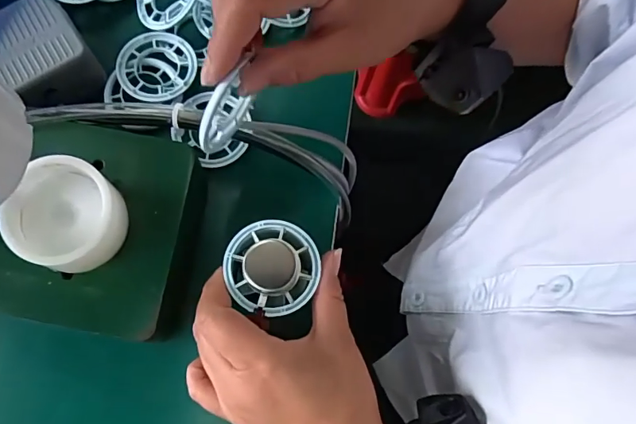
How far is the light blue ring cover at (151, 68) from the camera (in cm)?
32.6
